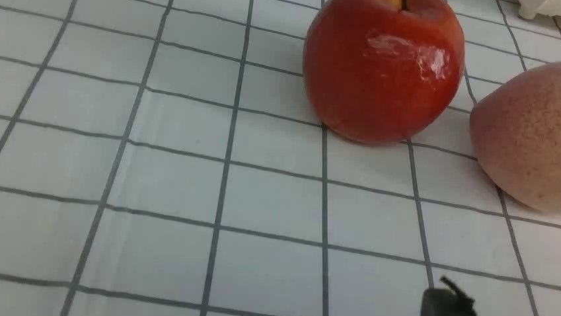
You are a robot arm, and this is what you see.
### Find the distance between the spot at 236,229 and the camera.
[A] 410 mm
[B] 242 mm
[B]

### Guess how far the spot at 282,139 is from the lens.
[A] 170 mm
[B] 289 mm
[B]

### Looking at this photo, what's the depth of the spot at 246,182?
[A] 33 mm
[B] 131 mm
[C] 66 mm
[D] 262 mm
[D]

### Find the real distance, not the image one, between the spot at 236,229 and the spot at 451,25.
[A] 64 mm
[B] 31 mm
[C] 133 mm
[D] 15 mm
[C]

